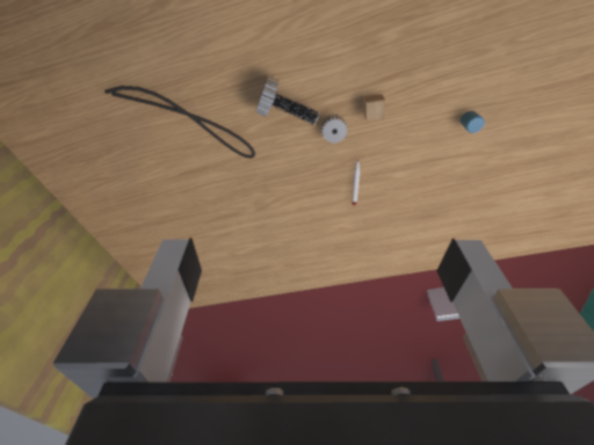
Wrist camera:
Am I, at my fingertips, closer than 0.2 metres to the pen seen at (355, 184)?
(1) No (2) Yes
(1) No
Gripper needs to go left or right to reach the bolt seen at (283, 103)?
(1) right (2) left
(2) left
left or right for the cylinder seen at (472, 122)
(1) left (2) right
(2) right
